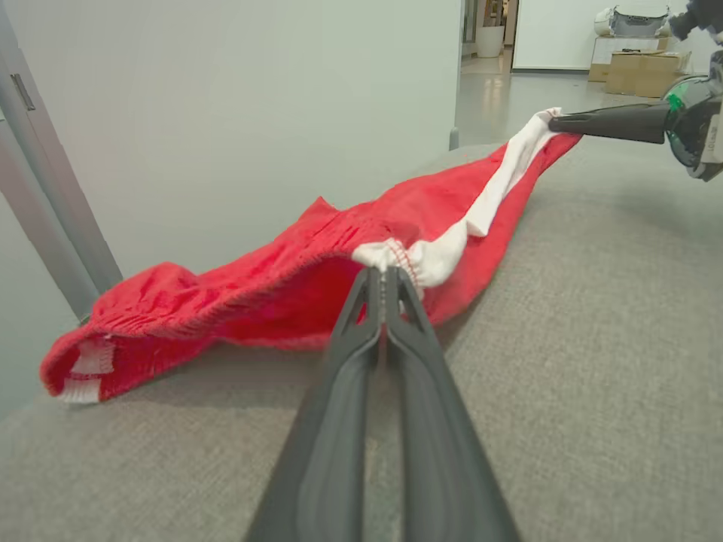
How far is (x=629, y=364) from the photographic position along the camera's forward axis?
167 mm

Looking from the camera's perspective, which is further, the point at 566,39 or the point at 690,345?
the point at 566,39

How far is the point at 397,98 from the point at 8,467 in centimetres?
86.0

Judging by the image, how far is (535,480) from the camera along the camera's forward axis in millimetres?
129

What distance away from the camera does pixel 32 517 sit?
134mm

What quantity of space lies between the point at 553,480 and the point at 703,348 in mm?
116

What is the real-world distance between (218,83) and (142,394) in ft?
1.51

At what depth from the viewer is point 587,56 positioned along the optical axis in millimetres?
3280

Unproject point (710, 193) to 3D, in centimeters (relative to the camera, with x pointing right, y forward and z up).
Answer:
(33.5, 33.3, 7.4)

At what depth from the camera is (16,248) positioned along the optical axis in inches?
14.85

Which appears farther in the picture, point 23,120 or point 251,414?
point 23,120

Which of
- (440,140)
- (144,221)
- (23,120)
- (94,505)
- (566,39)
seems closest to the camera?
(94,505)

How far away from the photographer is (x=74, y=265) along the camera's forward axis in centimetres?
43.0

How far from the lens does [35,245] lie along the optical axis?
39.1cm

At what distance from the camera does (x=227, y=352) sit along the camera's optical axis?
200 millimetres

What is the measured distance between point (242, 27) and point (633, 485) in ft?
2.03

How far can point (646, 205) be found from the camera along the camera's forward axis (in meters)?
0.31

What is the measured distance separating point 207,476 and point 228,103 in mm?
513

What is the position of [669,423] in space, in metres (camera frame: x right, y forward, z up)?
(0.123, 0.143, -0.061)

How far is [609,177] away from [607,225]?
12.8 cm

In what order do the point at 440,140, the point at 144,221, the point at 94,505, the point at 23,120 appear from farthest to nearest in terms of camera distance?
1. the point at 440,140
2. the point at 144,221
3. the point at 23,120
4. the point at 94,505

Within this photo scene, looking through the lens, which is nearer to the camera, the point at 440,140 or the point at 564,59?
the point at 440,140

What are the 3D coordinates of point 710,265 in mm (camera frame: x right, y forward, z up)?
(232, 232, 4)
